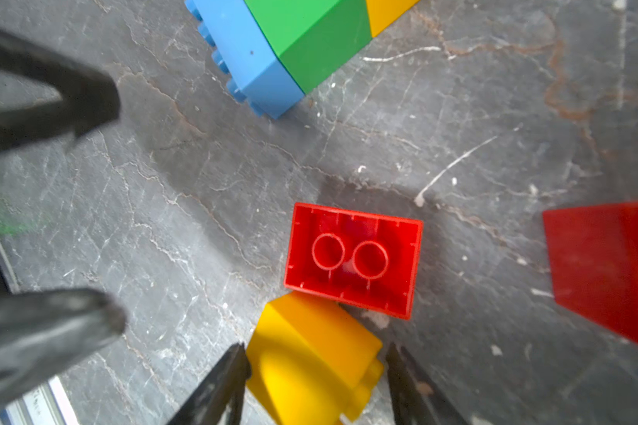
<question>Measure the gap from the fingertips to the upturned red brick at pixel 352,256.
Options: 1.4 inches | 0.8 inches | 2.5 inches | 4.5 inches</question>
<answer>1.4 inches</answer>
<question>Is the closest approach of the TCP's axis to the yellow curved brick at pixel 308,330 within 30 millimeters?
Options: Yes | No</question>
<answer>Yes</answer>
